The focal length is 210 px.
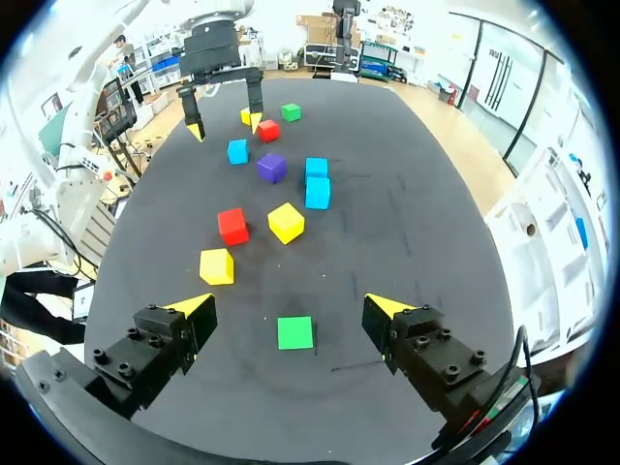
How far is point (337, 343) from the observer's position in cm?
18.3

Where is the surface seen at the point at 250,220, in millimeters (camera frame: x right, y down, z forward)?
(-61, -7, 265)

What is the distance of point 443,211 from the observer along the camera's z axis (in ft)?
0.910

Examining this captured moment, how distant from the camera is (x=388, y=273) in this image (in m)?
0.224

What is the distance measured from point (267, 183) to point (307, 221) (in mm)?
89

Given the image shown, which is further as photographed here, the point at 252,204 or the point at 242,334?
the point at 252,204

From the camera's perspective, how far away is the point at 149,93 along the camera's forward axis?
2.937 m

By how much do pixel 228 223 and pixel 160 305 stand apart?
13.7 centimetres

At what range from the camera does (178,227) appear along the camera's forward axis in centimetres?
25.8

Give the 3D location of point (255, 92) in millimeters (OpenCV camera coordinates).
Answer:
(-62, -199, 255)

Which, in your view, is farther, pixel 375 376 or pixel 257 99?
pixel 257 99

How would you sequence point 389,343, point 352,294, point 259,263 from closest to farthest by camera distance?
point 389,343 < point 352,294 < point 259,263

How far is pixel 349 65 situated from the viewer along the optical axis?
74.84 inches

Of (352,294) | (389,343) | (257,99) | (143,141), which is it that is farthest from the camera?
(143,141)

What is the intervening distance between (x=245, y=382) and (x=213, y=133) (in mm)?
449

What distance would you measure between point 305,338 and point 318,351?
0.036m

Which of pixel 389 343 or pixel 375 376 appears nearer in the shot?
pixel 389 343

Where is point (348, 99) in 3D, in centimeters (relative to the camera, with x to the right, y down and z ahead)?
(14.7, -36.3, 49.3)

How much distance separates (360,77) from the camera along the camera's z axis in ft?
9.771

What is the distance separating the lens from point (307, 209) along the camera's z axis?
0.902ft

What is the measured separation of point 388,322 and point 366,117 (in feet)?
1.606

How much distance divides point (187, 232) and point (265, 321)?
160mm

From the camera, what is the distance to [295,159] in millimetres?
334
